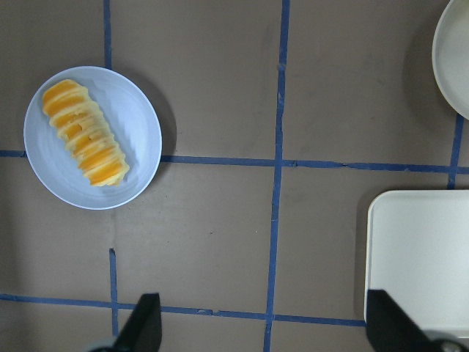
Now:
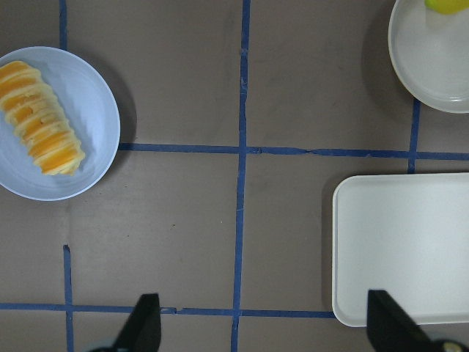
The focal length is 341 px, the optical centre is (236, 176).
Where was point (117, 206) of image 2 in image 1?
[158, 214]
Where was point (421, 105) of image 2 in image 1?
[463, 120]
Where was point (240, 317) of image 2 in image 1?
[273, 321]
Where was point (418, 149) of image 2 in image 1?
[459, 164]
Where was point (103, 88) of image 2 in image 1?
[146, 104]
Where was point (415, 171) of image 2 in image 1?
[455, 186]
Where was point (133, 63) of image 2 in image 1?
[173, 79]
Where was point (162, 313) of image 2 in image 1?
[198, 314]
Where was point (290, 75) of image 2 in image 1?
[328, 90]
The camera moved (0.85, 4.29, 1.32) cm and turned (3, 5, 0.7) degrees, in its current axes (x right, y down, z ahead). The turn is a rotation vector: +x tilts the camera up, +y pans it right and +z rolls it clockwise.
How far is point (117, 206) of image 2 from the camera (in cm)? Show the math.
In image 1: (158, 214)
Lens distortion: small
Corrected for the turn = (158, 214) rotated by (-3, -5, -0.7) degrees = (126, 235)
Disparity in y = 235 - 206 = 29 px
Pixels from centre = 235 - 176 = 59 px
Depth = (focal length · move down - pixels from centre · move ahead) / disparity = (341 · 4.29 - 59 · 1.32) / 29 = (1462.89 - 77.88) / 29 = 1385.01 / 29 = 47.8 cm
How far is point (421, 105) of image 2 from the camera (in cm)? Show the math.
In image 1: (463, 120)
Lens distortion: small
Corrected for the turn = (463, 120) rotated by (-3, -5, -0.7) degrees = (420, 138)
Disparity in y = 138 - 105 = 33 px
Pixels from centre = 138 - 176 = -38 px
Depth = (focal length · move down - pixels from centre · move ahead) / disparity = (341 · 4.29 - (-38) · 1.32) / 33 = (1462.89 - (-50.16)) / 33 = 1513.05 / 33 = 45.9 cm
